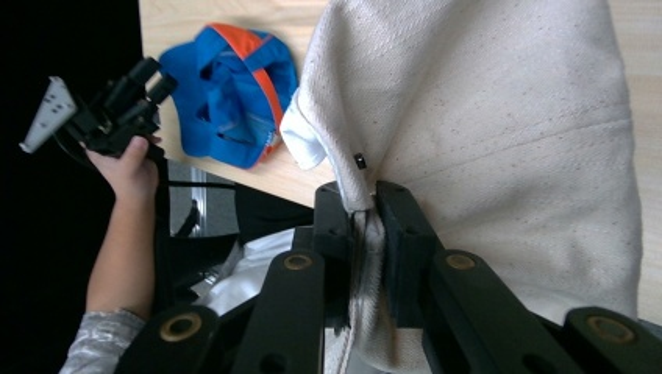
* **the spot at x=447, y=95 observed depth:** 14.7 cm
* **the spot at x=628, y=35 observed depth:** 24.5 cm
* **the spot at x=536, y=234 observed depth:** 12.9 cm
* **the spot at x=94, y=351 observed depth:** 45.7 cm
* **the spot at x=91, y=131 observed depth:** 41.1 cm
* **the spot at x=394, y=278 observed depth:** 8.0 cm
